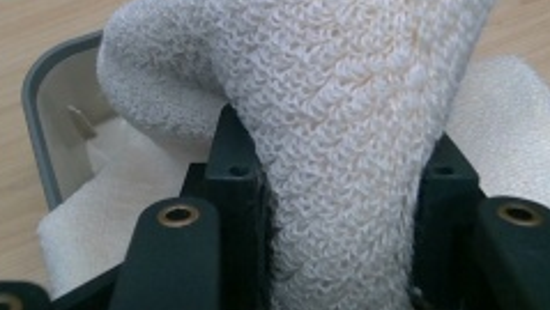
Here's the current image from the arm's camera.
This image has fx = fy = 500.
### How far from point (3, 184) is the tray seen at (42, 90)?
10 cm

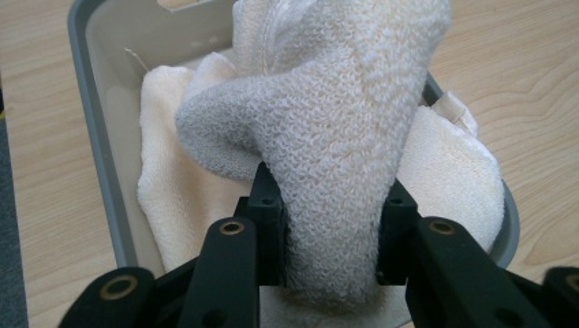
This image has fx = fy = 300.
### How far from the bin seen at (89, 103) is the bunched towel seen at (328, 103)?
15 cm

